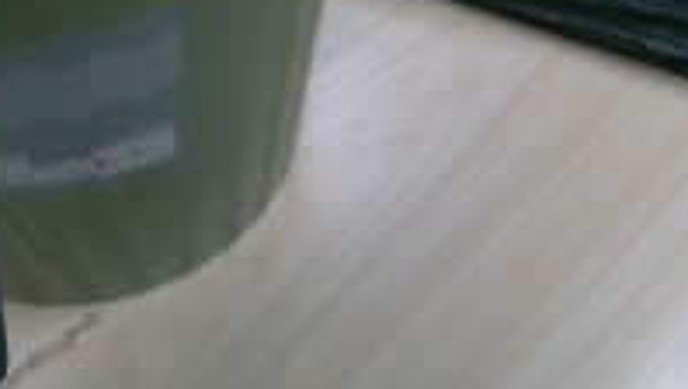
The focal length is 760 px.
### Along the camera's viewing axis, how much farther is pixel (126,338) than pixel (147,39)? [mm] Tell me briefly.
Relative to pixel (147,39), pixel (126,338) is further back by 89 mm.

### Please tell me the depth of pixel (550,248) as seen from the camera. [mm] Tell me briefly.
Pixel (550,248) is at a depth of 283 mm.

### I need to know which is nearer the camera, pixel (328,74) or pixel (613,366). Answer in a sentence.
Of pixel (613,366) and pixel (328,74), the one nearer the lens is pixel (613,366).

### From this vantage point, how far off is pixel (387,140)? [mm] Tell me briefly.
The depth of pixel (387,140) is 304 mm.

